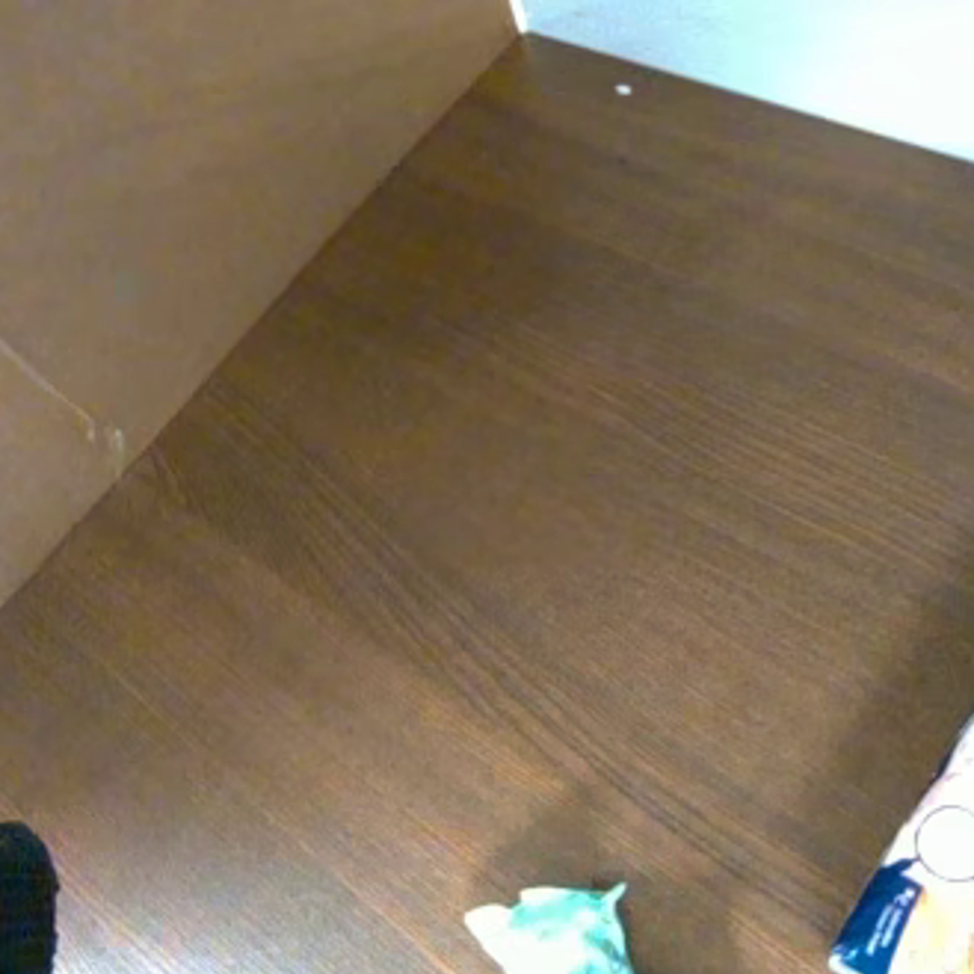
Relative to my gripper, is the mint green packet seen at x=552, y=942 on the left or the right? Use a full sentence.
With the gripper as reference, the mint green packet seen at x=552, y=942 sits to the left.
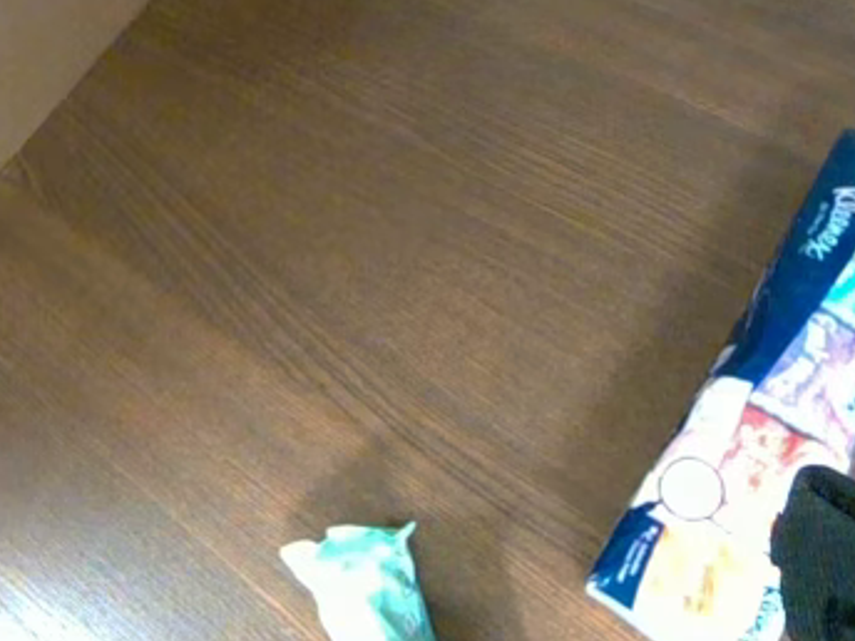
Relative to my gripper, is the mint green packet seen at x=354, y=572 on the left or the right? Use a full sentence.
With the gripper as reference, the mint green packet seen at x=354, y=572 sits to the left.
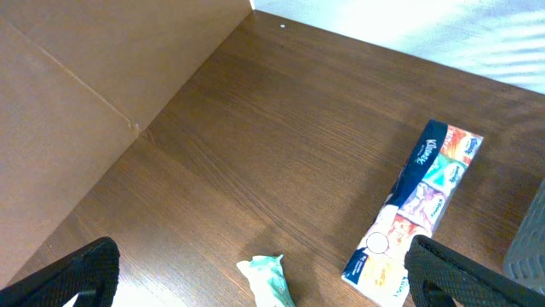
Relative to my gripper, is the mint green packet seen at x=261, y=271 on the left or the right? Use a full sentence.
With the gripper as reference, the mint green packet seen at x=261, y=271 sits to the left.
